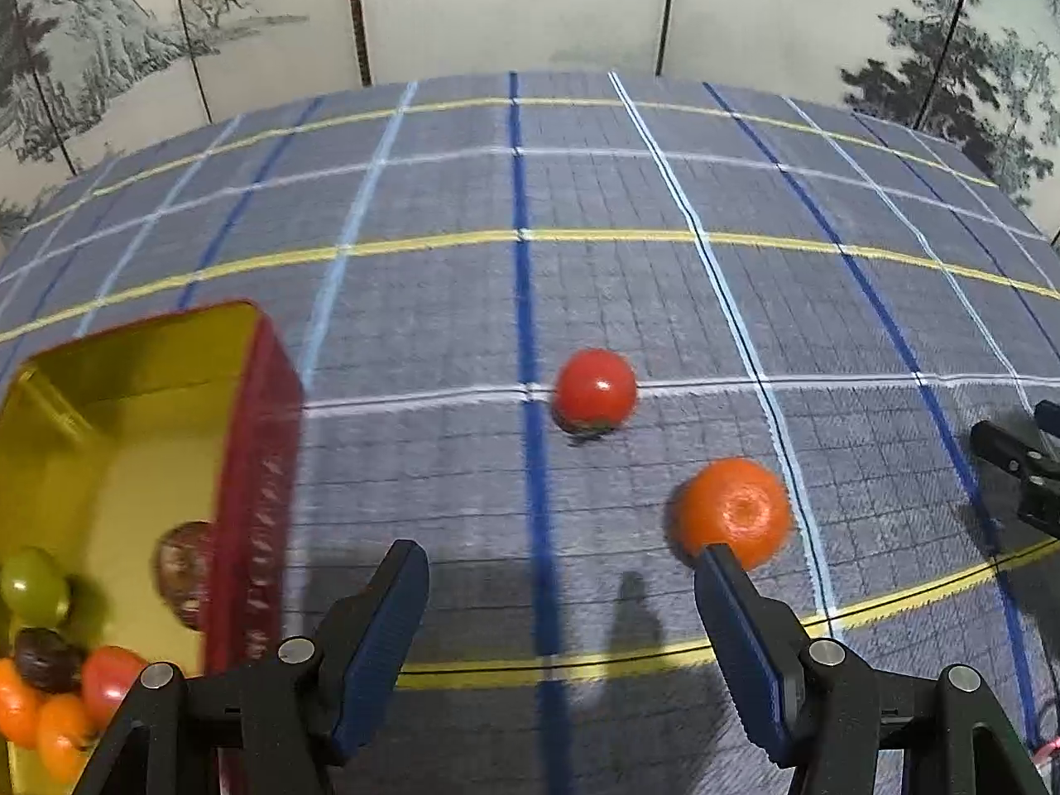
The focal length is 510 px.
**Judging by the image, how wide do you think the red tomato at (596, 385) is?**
0.030 meters

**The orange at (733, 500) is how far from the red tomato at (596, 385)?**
0.063 meters

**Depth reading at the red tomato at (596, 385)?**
0.181 meters

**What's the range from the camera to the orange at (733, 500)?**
0.153 meters

